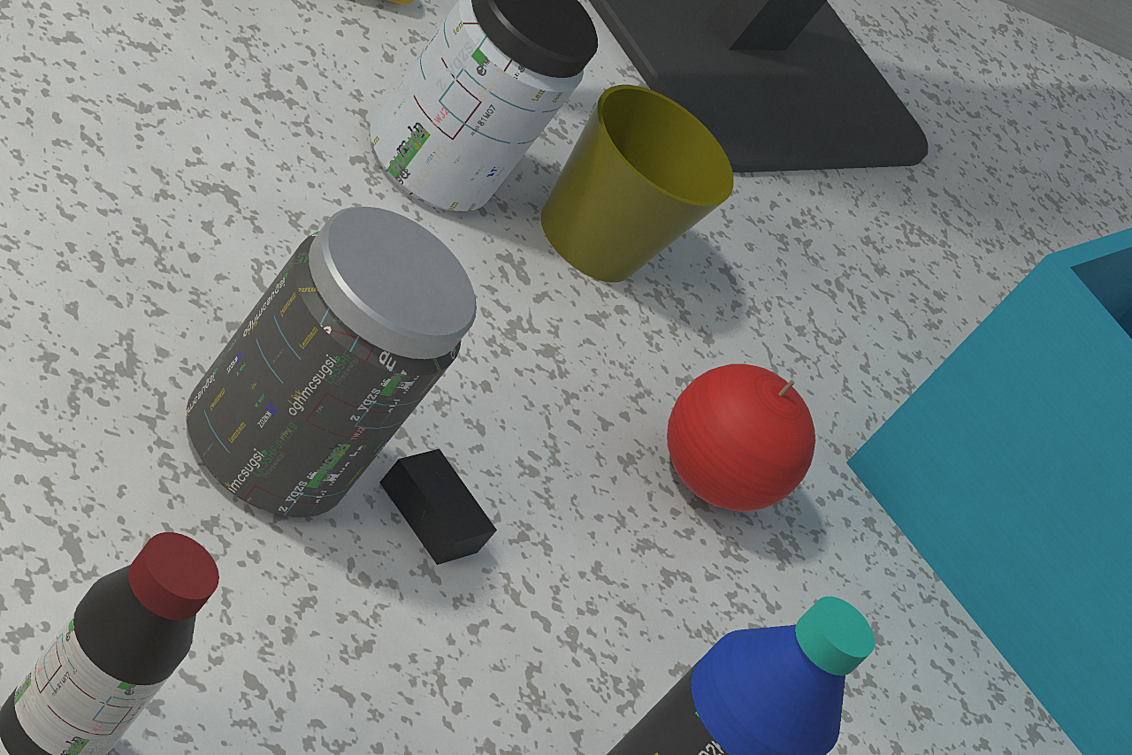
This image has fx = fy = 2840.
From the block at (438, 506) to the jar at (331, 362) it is 0.13m.
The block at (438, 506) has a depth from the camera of 1.28m.
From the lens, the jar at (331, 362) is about 1.17m away.
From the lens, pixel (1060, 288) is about 1.42m away.
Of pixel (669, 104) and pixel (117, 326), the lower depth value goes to pixel (117, 326).
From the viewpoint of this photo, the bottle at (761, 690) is 1.14m away.
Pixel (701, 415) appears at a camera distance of 1.38m.
